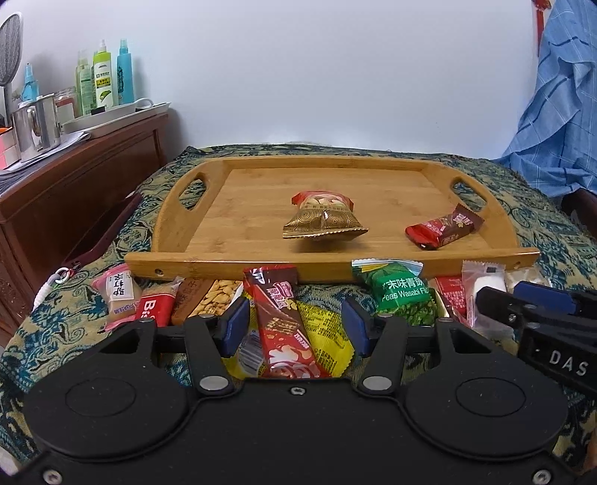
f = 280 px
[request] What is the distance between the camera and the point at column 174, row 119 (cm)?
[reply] Estimated at 66.5 cm.
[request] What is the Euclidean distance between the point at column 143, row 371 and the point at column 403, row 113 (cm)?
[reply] Looks like 75.4 cm.
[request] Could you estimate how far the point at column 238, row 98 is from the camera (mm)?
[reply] The point at column 238, row 98 sits about 640 mm away.
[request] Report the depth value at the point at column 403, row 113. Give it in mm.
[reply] It's about 641 mm away.
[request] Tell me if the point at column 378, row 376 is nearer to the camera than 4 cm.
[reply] No
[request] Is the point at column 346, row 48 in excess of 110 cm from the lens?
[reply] No
